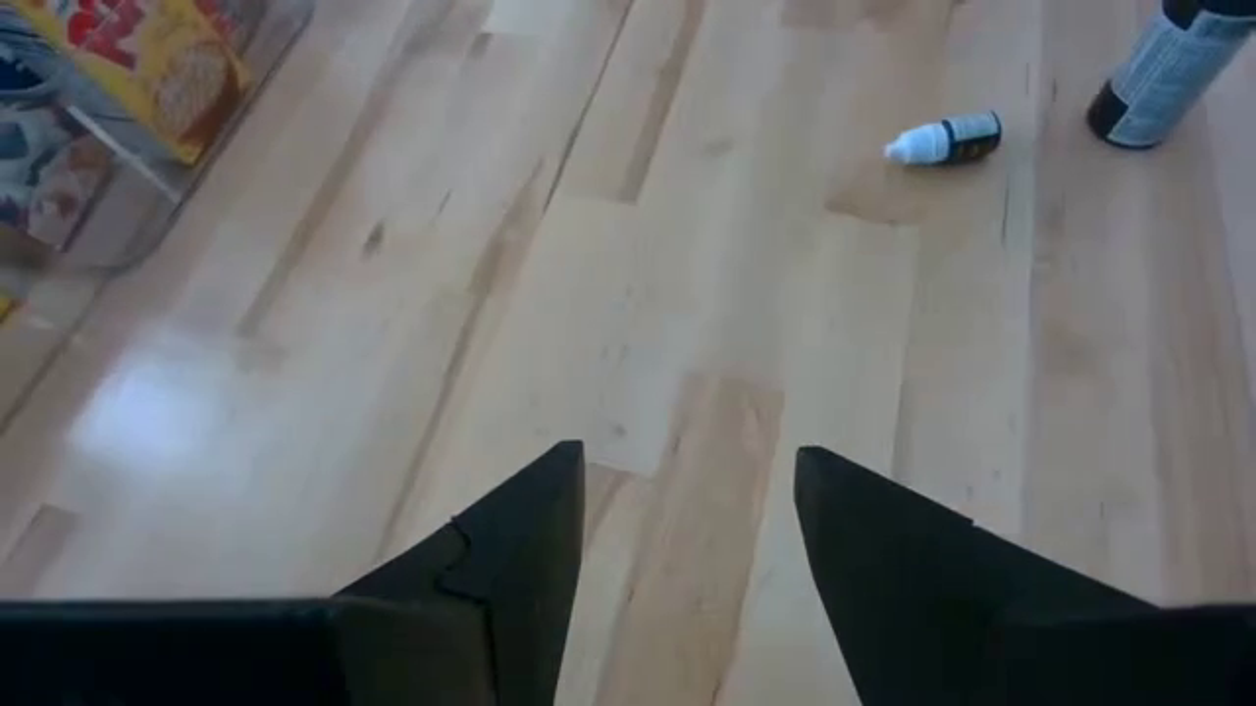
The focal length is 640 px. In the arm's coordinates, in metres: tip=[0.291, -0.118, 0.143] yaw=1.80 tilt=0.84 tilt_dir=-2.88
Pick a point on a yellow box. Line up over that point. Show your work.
Yellow box: pixel (146, 46)
Going straight down, the gripper lands at: (679, 590)
Error right in the picture ≈ -0.262 m
Error up in the picture ≈ 0.258 m
Picture right, in the arm's axes = (cos(yaw), sin(yaw)) = (cos(1.80), sin(1.80)) = (-0.227, 0.974)
Picture up, in the arm's axes = (-sin(yaw), cos(yaw)) = (-0.974, -0.227)
Move = error right × picture right + error up × picture up = -0.262 × (-0.227, 0.974) + 0.258 × (-0.974, -0.227) = (-0.192, -0.314) m
New position = tip + move = (0.291, -0.118) + (-0.192, -0.314) = (0.099, -0.432) m
Length of the move = √((-0.192)² + (-0.314)²) = 0.368 m
Lined up before the move (within 0.02 m)? 0.368 ≥ 0.02, so no
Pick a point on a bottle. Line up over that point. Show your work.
Bottle: pixel (1192, 40)
Going straight down, the gripper lands at: (679, 590)
Error right in the picture ≈ 0.202 m
Error up in the picture ≈ 0.186 m
Picture right, in the arm's axes = (cos(yaw), sin(yaw)) = (cos(1.80), sin(1.80)) = (-0.227, 0.974)
Picture up, in the arm's axes = (-sin(yaw), cos(yaw)) = (-0.974, -0.227)
Move = error right × picture right + error up × picture up = 0.202 × (-0.227, 0.974) + 0.186 × (-0.974, -0.227) = (-0.227, 0.155) m
New position = tip + move = (0.291, -0.118) + (-0.227, 0.155) = (0.064, 0.037) m
Length of the move = √((-0.227)² + 0.155²) = 0.275 m
Lined up before the move (within 0.02 m)? 0.275 ≥ 0.02, so no
